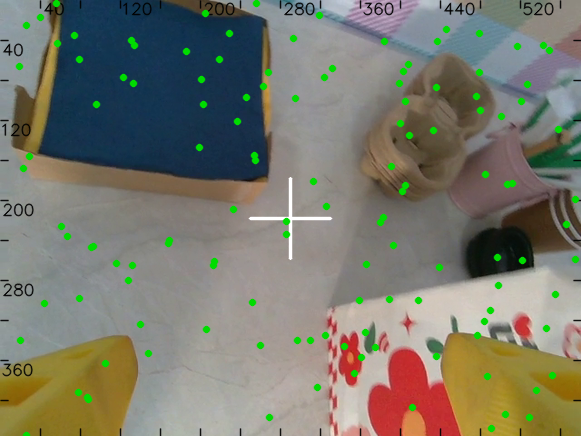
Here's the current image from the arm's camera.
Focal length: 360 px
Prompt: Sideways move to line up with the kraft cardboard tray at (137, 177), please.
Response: 5.2 in to the left

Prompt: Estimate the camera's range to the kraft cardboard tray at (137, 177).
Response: about 12.4 in

